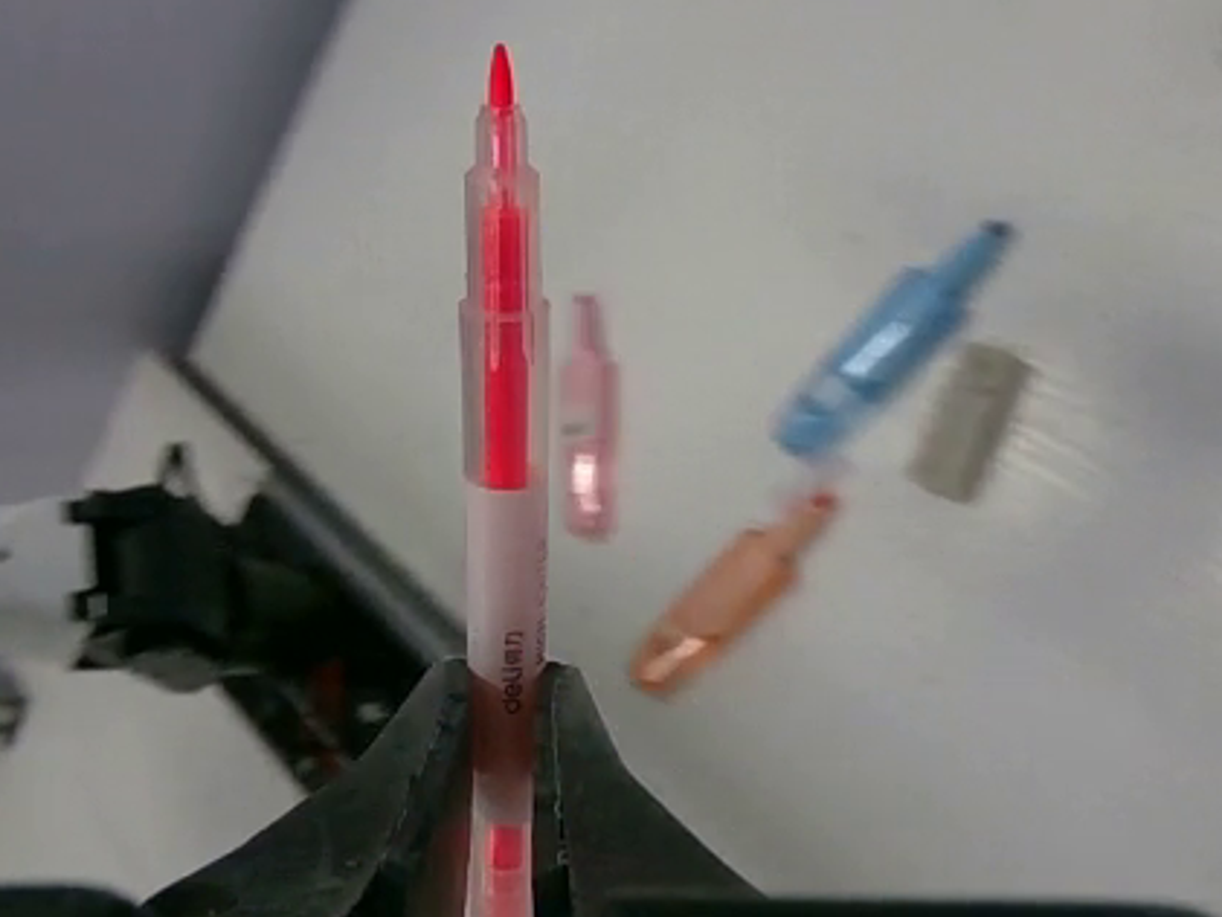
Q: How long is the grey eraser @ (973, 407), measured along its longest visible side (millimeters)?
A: 56 mm.
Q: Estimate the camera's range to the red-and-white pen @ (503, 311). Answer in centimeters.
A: 12.4 cm.
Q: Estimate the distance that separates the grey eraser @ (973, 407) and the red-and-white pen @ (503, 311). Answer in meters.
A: 0.321 m.
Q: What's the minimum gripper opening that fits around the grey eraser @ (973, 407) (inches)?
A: 1.0 in.
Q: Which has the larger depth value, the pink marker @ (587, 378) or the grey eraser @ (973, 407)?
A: The pink marker.
